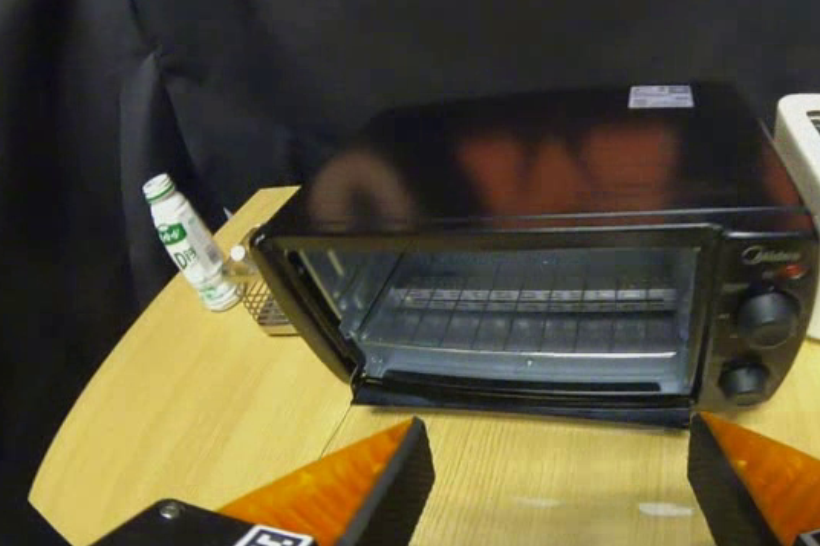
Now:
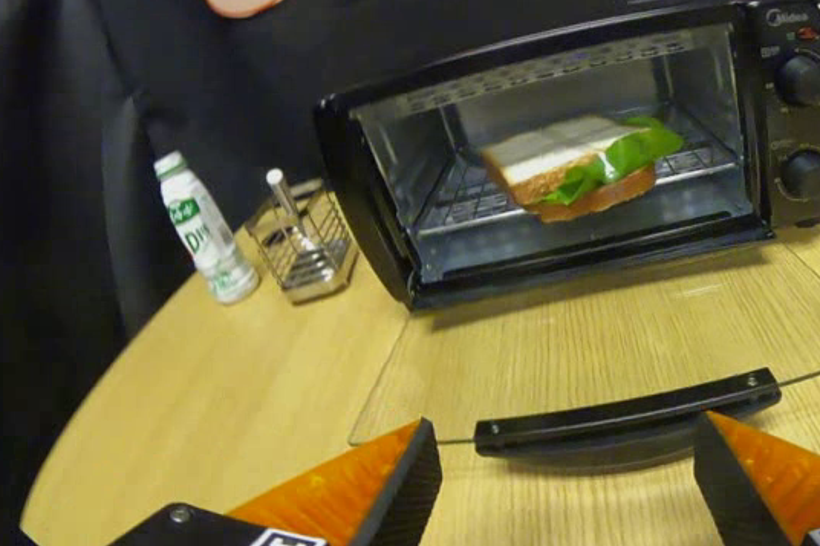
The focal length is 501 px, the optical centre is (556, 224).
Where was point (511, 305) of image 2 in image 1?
[440, 414]
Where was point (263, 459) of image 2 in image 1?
[234, 483]
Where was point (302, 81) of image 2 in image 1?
[317, 60]
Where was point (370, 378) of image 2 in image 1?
[317, 450]
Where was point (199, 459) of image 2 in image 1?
[184, 477]
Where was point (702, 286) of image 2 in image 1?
[605, 447]
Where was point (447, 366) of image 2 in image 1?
hidden
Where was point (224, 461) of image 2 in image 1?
[203, 485]
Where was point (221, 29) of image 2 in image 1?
out of view
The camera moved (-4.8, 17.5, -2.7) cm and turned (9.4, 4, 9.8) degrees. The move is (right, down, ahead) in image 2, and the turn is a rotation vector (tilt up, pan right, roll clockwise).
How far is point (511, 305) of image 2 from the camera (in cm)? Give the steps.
In image 1: (440, 414)
Lens distortion: too large to triangulate
Depth: about 34.6 cm
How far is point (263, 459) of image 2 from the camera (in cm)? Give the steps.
In image 1: (234, 483)
Lens distortion: too large to triangulate
Depth: about 25.9 cm
